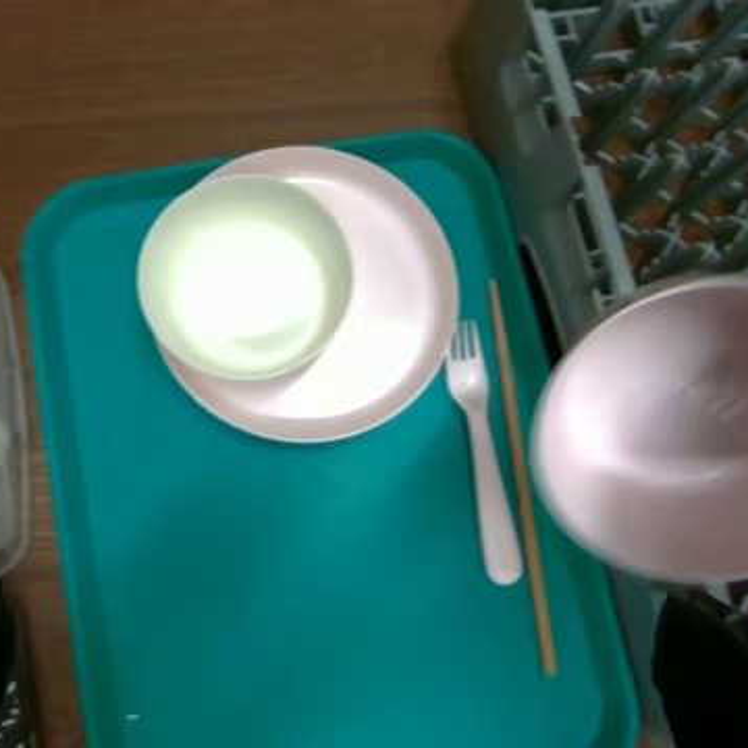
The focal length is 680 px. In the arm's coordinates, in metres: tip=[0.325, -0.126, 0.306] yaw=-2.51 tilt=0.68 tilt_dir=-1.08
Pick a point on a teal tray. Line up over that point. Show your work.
Teal tray: pixel (296, 620)
Spot straight below the gripper: (274, 544)
Error right in the image ≈ 0.013 m
Error up in the image ≈ -0.043 m
Image right, in the arm's axes = (cos(yaw), sin(yaw)) = (cos(-2.51), sin(-2.51)) = (-0.807, -0.590)
Image up, in the arm's axes = (-sin(yaw), cos(yaw)) = (0.590, -0.807)
Move = error right × image right + error up × image up = 0.013 × (-0.807, -0.590) + (-0.043) × (0.590, -0.807) = (-0.036, 0.027) m
Goal = tip + move = (0.325, -0.126) + (-0.036, 0.027) = (0.289, -0.099) m
Length of the move = √((-0.036)² + 0.027²) = 0.045 m
Lined up before the move (within 0.02 m)? 0.045 ≥ 0.02, so no
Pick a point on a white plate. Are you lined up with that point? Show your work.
White plate: pixel (350, 391)
Spot straight below the gripper: (274, 544)
Error right in the image ≈ 0.043 m
Error up in the image ≈ 0.091 m
Image right, in the arm's axes = (cos(yaw), sin(yaw)) = (cos(-2.51), sin(-2.51)) = (-0.807, -0.590)
Image up, in the arm's axes = (-sin(yaw), cos(yaw)) = (0.590, -0.807)
Move = error right × image right + error up × image up = 0.043 × (-0.807, -0.590) + 0.091 × (0.590, -0.807) = (0.019, -0.099) m
Goal = tip + move = (0.325, -0.126) + (0.019, -0.099) = (0.344, -0.225) m
Length of the move = √(0.019² + (-0.099)²) = 0.101 m
Lined up (within 0.02 m)? 0.101 ≥ 0.02, so no
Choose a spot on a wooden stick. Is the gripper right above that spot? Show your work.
Wooden stick: pixel (497, 318)
Spot straight below the gripper: (274, 544)
Error right in the image ≈ 0.138 m
Error up in the image ≈ 0.141 m
Image right, in the arm's axes = (cos(yaw), sin(yaw)) = (cos(-2.51), sin(-2.51)) = (-0.807, -0.590)
Image up, in the arm's axes = (-sin(yaw), cos(yaw)) = (0.590, -0.807)
Move = error right × image right + error up × image up = 0.138 × (-0.807, -0.590) + 0.141 × (0.590, -0.807) = (-0.028, -0.195) m
Goal = tip + move = (0.325, -0.126) + (-0.028, -0.195) = (0.297, -0.321) m
Length of the move = √((-0.028)² + (-0.195)²) = 0.197 m
Lined up (within 0.02 m)? 0.197 ≥ 0.02, so no
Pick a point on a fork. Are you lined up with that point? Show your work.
Fork: pixel (466, 364)
Spot straight below the gripper: (274, 544)
Error right in the image ≈ 0.116 m
Error up in the image ≈ 0.109 m
Image right, in the arm's axes = (cos(yaw), sin(yaw)) = (cos(-2.51), sin(-2.51)) = (-0.807, -0.590)
Image up, in the arm's axes = (-sin(yaw), cos(yaw)) = (0.590, -0.807)
Move = error right × image right + error up × image up = 0.116 × (-0.807, -0.590) + 0.109 × (0.590, -0.807) = (-0.029, -0.156) m
Goal = tip + move = (0.325, -0.126) + (-0.029, -0.156) = (0.296, -0.282) m
Length of the move = √((-0.029)² + (-0.156)²) = 0.159 m
Lined up (within 0.02 m)? 0.159 ≥ 0.02, so no
